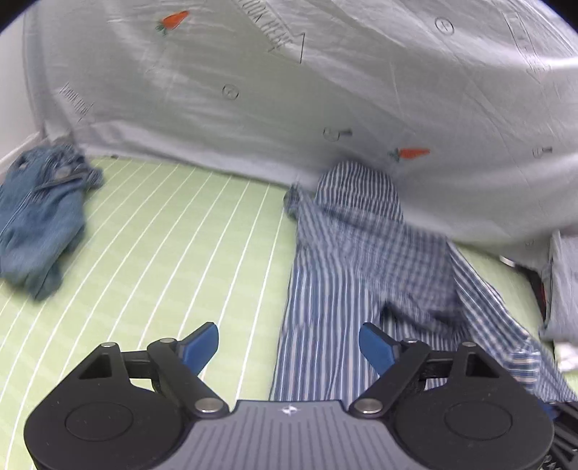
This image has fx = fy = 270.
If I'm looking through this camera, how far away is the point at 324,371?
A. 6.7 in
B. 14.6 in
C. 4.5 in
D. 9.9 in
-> D
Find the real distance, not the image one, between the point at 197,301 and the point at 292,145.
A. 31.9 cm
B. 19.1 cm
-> A
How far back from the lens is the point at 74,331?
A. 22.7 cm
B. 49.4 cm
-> A
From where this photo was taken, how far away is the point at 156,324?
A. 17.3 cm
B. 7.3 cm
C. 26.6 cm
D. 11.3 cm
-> C
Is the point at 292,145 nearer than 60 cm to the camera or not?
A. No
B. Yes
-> B
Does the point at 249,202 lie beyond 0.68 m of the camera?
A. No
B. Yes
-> A
